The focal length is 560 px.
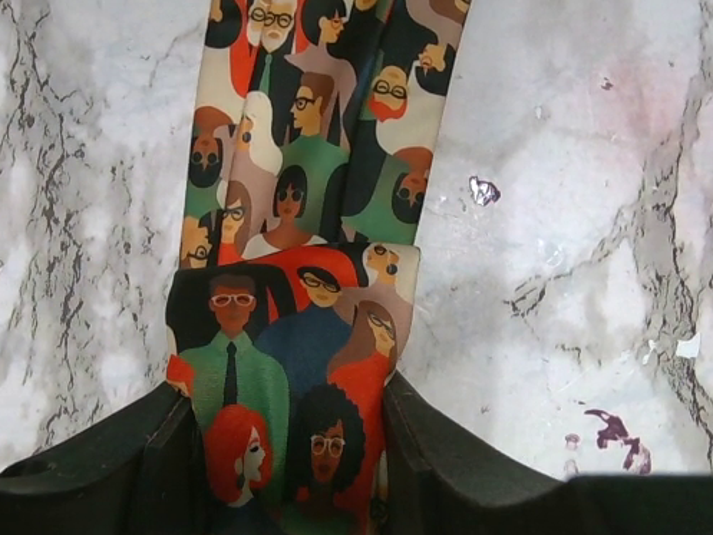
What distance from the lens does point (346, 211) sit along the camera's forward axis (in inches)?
6.09

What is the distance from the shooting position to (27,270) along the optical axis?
149 millimetres

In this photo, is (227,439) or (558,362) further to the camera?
(558,362)

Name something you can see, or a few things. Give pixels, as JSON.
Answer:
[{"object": "tie", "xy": [333, 136]}]

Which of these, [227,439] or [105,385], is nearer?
[227,439]

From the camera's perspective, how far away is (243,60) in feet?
0.518

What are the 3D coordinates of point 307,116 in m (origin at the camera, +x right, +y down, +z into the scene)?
(-0.013, -0.040, 0.154)

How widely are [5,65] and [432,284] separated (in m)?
0.135

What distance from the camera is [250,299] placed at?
0.115 metres

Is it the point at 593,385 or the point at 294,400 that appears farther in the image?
the point at 593,385

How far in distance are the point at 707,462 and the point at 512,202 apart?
0.315 feet

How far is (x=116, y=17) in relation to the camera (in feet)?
0.520

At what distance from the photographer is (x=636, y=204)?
0.172 m

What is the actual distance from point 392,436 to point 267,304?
41 mm

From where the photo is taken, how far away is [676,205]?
0.173 meters

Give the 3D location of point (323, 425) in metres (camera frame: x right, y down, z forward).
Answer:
(-0.006, 0.031, 0.107)

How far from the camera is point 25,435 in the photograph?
14.5 cm

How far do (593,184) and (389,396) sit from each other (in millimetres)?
101
